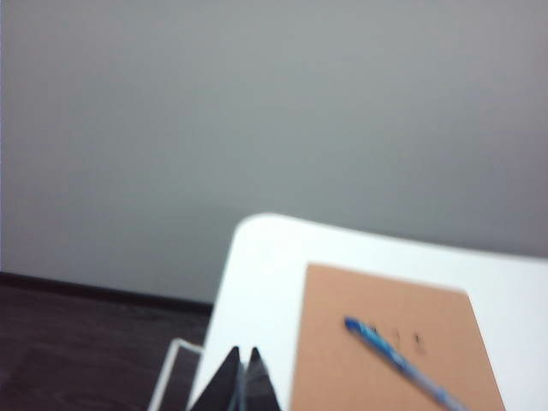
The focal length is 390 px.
> Distance, the point at (215, 71) to the point at (62, 276) in cm?
About 80.9 centimetres
> Okay, how far behind the point at (224, 41) does the point at (62, 276) sit in cm?
About 44.3 centimetres
> In terms of distance from the camera, does the point at (360, 110) exceed the point at (136, 230)?
No
> Range to the point at (215, 71) in cm?
About 74.4 centimetres
> camera to the point at (467, 141) longer than camera to the point at (421, 321)?
Yes
> How far is the point at (136, 230) away from the point at (224, 41) in cm?
About 54.5 centimetres
